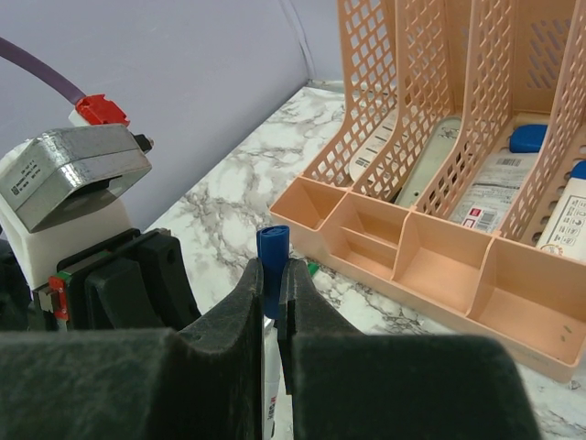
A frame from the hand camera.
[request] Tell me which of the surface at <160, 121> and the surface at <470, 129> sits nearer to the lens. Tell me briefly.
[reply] Going with the surface at <470, 129>.
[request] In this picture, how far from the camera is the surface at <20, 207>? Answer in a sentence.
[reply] The camera is 13.4 cm from the surface at <20, 207>.
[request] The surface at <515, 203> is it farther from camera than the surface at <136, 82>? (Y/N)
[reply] N
